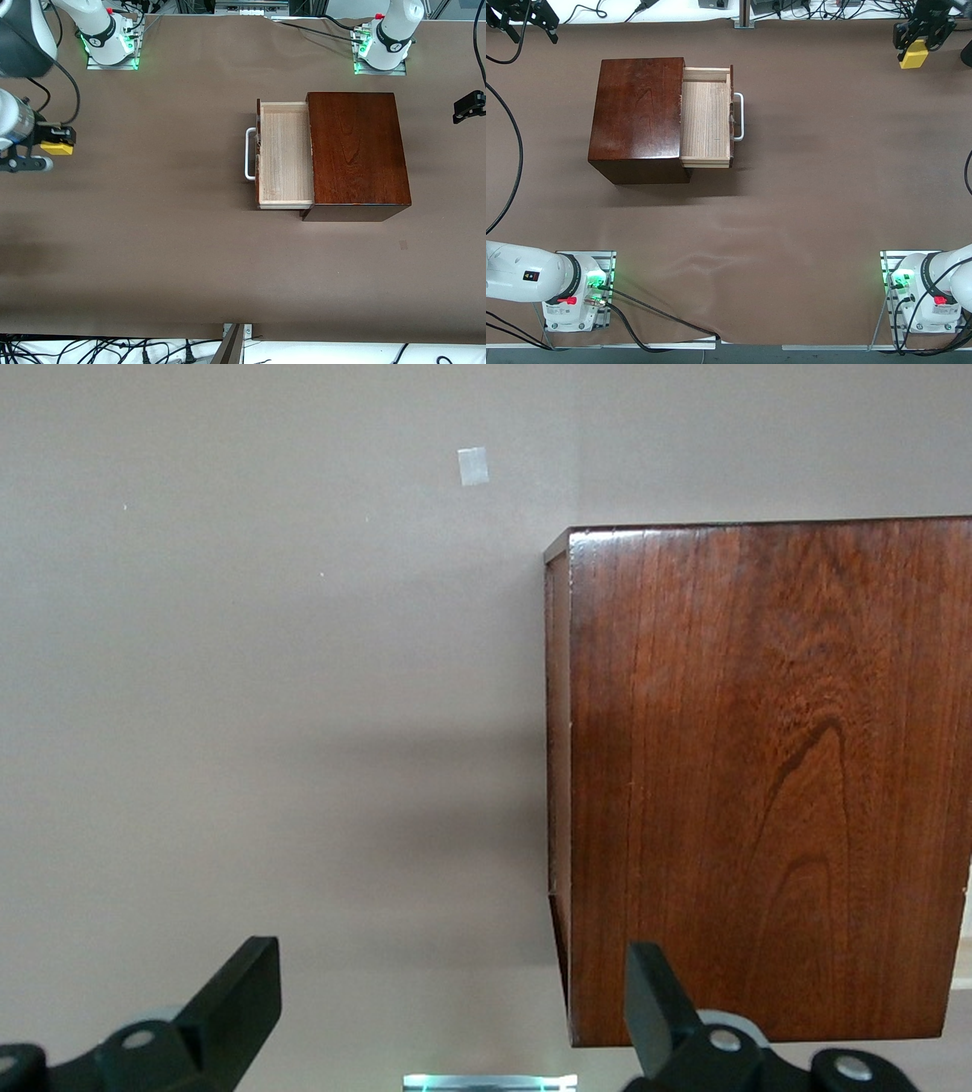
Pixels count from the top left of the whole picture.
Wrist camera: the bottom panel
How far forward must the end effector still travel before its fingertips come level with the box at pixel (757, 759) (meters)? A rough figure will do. 0.19m
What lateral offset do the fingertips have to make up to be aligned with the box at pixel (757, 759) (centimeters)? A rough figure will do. Right by 17cm
